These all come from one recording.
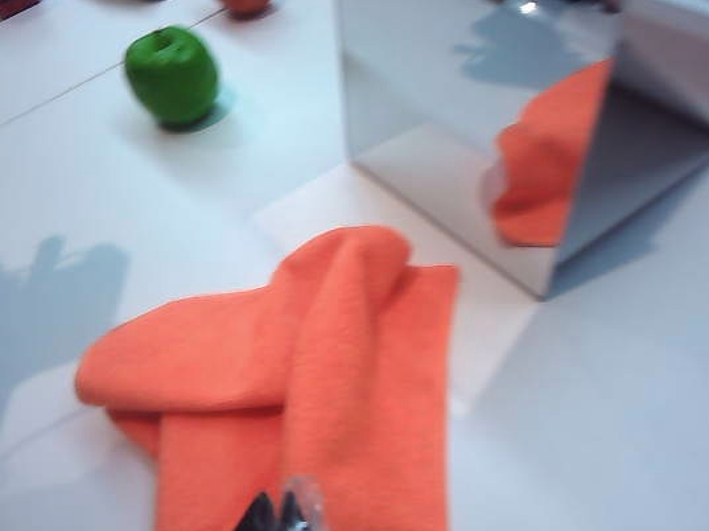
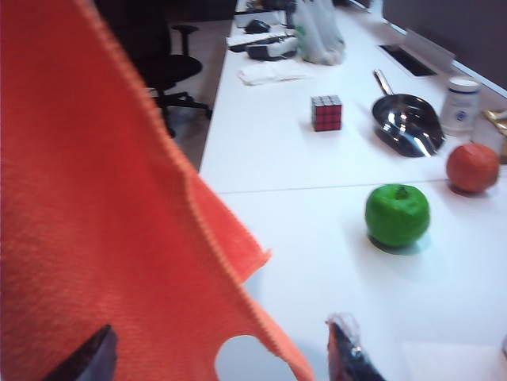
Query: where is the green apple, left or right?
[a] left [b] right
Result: b
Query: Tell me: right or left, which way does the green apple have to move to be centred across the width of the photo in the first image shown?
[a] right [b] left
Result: a
